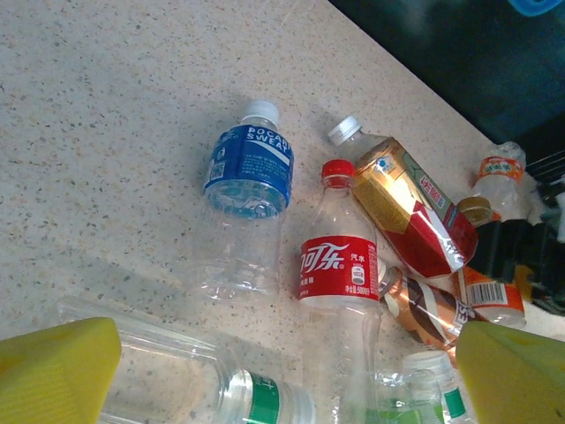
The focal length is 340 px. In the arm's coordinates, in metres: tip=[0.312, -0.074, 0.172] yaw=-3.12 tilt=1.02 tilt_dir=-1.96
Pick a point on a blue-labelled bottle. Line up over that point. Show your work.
Blue-labelled bottle: pixel (234, 262)
Where the gripper would land: (149, 352)
Offset right in the picture ≈ 0.027 m
Offset up in the picture ≈ 0.048 m
Picture right, in the arm's axes = (cos(yaw), sin(yaw)) = (cos(-3.12), sin(-3.12)) = (-1.000, -0.022)
Picture up, in the arm's axes = (-sin(yaw), cos(yaw)) = (0.022, -1.000)
Move = offset right × picture right + offset up × picture up = 0.027 × (-1.000, -0.022) + 0.048 × (0.022, -1.000) = (-0.026, -0.049) m
New position = tip + move = (0.312, -0.074) + (-0.026, -0.049) = (0.286, -0.123) m
Distance to move = √((-0.026)² + (-0.049)²) = 0.055 m
Already lined up (within 0.02 m)? 0.055 ≥ 0.02, so no
